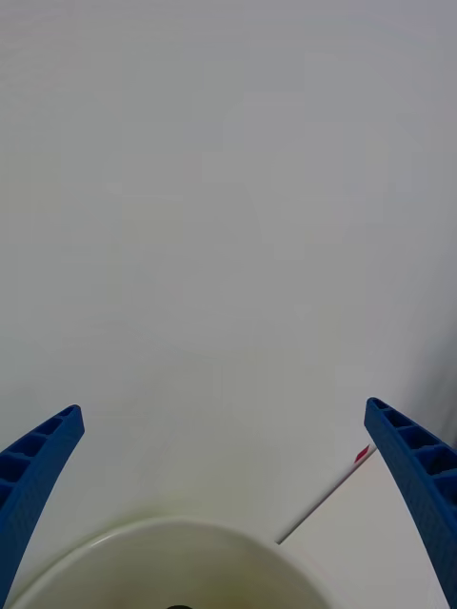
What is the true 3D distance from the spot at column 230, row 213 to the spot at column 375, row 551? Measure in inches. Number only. 19.1
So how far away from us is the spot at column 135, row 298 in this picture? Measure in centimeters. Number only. 20.4
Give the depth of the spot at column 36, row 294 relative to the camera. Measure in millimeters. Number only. 169
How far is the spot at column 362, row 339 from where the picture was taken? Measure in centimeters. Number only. 41.5
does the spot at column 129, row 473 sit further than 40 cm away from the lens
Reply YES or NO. NO
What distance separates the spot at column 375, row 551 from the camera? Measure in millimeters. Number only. 476
